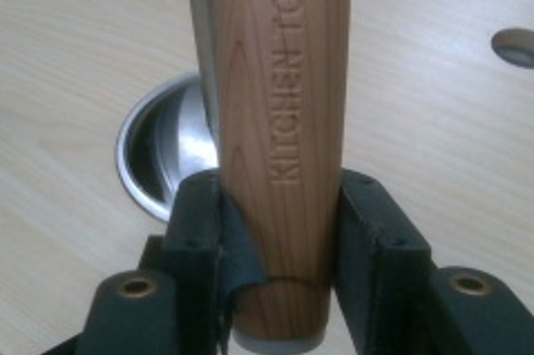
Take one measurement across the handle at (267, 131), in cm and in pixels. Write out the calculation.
Actual size ~ 2.2 cm
Opposite edges: (219, 130), (340, 133)
Size in the image = sqrt((340 - 219)**2 + (133 - 130)**2) = 121 px
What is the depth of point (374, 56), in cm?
38.5
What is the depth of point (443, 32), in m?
0.395
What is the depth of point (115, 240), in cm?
30.3
